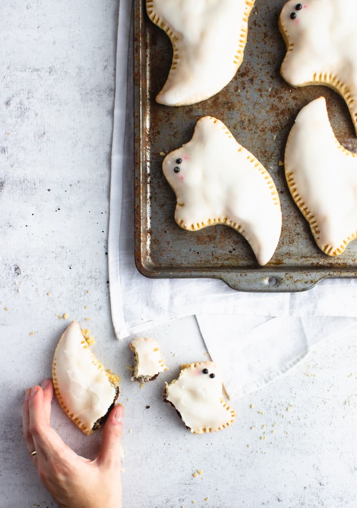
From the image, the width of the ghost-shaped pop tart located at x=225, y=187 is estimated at 9.5cm.
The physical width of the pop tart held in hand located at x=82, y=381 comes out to 6.3cm.
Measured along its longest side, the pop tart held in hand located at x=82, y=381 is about 10.4cm.
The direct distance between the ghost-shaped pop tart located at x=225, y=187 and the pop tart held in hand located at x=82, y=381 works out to 23.6cm.
